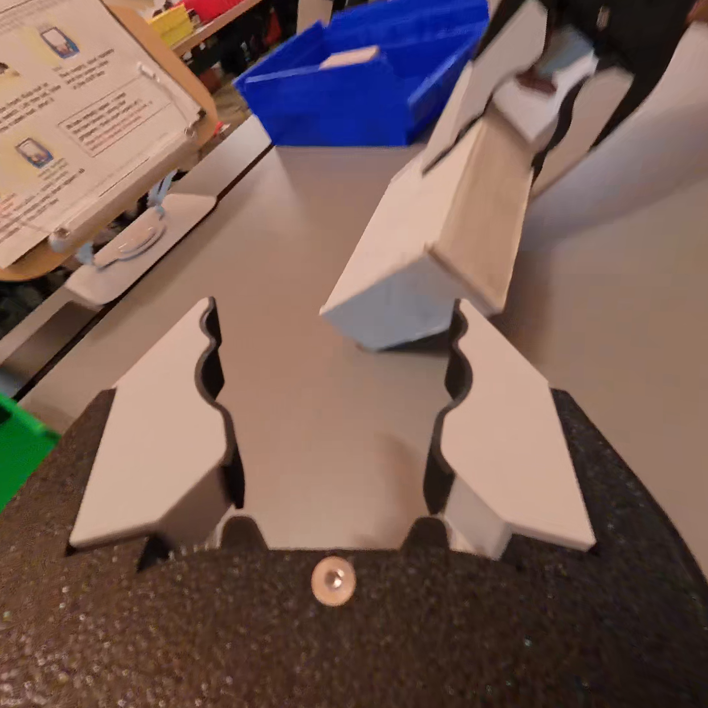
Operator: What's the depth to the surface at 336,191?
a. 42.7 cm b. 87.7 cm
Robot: a
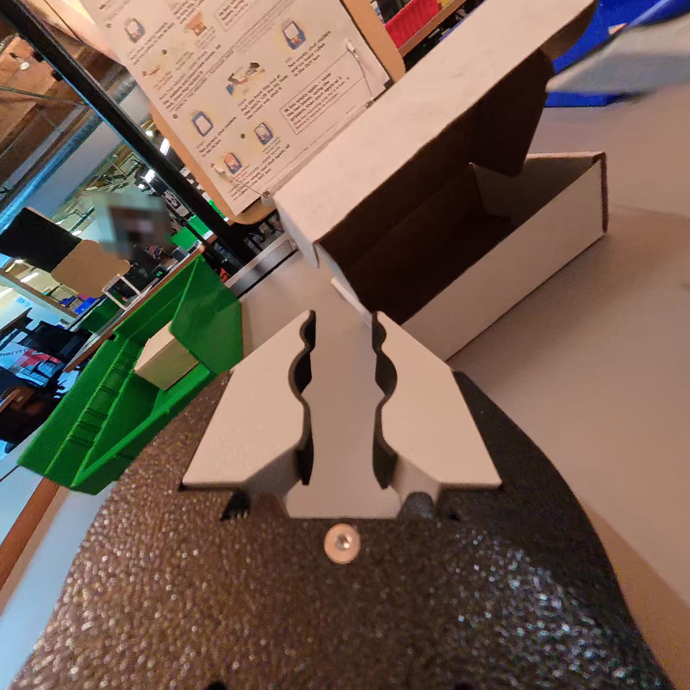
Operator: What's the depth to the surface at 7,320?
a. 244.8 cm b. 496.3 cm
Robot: b
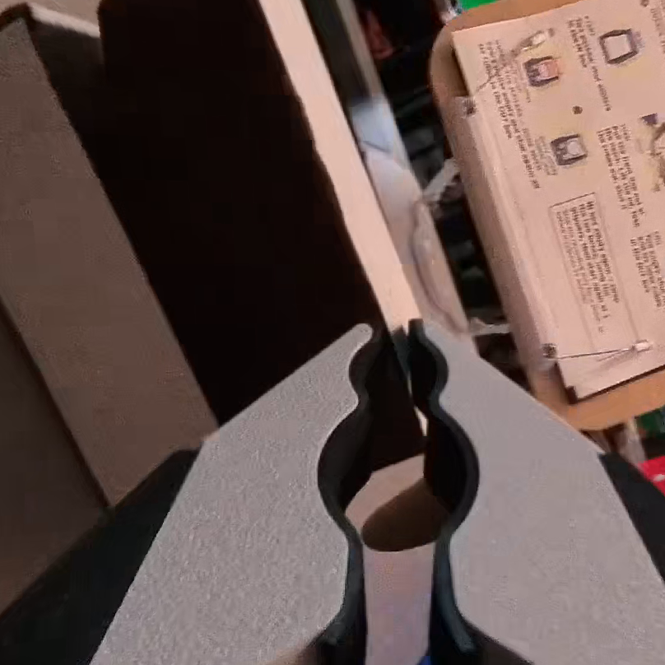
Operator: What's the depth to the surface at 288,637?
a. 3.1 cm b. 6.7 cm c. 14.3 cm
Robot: b
